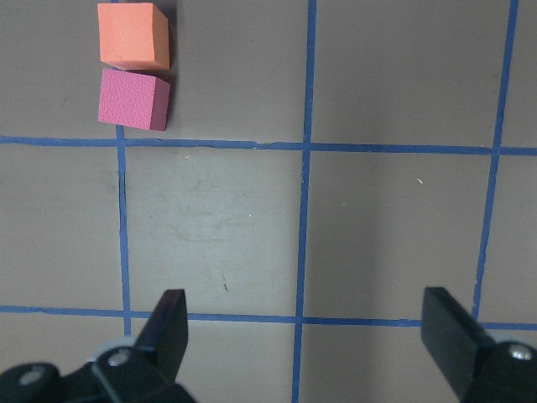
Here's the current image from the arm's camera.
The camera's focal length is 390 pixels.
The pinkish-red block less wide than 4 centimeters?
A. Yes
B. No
B
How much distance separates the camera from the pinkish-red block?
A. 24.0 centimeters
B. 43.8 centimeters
B
